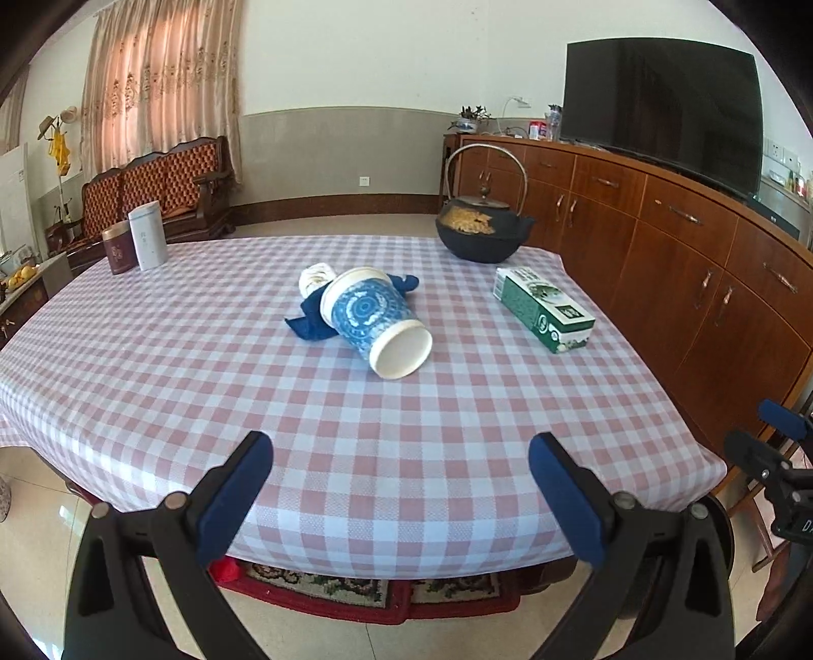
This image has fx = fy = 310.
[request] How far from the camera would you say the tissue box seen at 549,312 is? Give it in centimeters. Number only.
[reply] 28.3
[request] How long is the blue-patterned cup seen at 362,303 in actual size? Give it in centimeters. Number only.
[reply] 10.3
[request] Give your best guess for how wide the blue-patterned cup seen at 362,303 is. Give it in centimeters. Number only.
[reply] 5.6
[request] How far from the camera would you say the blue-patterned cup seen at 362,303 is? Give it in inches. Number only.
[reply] 9.5
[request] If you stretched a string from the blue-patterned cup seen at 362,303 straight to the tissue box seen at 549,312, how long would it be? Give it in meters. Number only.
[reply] 0.184
